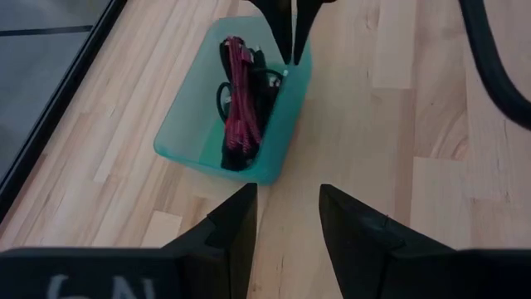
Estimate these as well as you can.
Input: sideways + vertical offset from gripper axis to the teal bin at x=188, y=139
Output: left 10.8 centimeters; down 4.3 centimeters
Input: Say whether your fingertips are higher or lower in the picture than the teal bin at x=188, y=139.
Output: lower
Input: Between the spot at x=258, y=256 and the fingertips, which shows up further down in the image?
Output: the spot at x=258, y=256
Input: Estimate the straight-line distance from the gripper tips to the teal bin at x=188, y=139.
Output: around 25.0 centimeters
